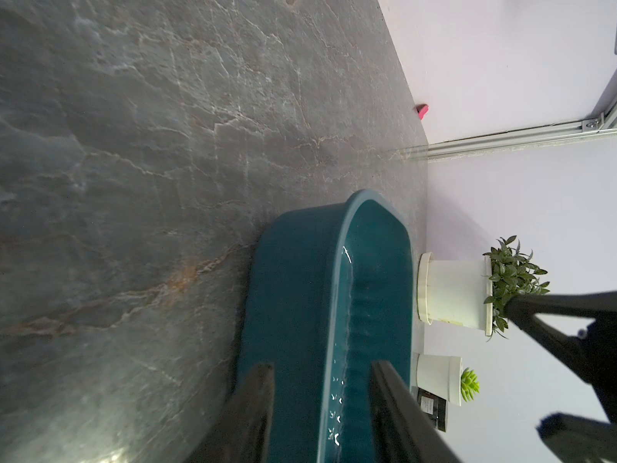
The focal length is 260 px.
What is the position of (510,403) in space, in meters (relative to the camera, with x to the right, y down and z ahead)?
(0.479, 0.380, 0.602)

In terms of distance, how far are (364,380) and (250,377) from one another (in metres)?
0.186

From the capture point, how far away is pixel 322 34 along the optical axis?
226 millimetres

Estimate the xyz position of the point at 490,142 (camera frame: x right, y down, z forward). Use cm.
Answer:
(49.4, -22.6, 68.7)

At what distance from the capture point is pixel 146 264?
0.110 meters

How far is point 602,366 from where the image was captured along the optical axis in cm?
14.5

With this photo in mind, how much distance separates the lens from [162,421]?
0.116 m

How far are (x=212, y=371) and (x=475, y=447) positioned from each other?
2.592 feet

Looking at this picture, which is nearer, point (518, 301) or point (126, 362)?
point (126, 362)

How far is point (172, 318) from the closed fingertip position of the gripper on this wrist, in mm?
70

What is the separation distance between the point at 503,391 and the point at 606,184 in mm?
516

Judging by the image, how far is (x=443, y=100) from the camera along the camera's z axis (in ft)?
1.869

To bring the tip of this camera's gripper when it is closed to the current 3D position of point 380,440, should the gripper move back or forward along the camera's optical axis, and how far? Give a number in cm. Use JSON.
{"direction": "back", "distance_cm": 1.9}

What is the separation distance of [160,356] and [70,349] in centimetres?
3.2

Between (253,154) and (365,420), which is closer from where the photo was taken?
(253,154)

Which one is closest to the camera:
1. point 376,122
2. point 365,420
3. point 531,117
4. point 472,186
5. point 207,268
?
point 207,268

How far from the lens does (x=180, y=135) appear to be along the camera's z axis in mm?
122

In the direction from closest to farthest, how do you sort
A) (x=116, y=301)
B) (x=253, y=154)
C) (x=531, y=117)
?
(x=116, y=301) → (x=253, y=154) → (x=531, y=117)

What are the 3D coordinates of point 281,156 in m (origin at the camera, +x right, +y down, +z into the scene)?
(-0.019, -0.049, 0.181)

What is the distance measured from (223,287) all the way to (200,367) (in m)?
0.037

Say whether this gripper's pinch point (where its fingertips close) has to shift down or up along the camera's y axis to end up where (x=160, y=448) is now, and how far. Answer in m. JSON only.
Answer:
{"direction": "down", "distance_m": 0.038}

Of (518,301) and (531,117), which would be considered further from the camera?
(531,117)

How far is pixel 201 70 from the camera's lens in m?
0.131

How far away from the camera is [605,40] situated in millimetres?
402

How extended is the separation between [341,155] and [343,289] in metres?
0.123

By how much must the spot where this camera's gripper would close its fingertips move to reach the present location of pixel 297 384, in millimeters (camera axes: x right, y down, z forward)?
(-7, 3, 0)

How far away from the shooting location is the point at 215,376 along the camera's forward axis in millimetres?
138
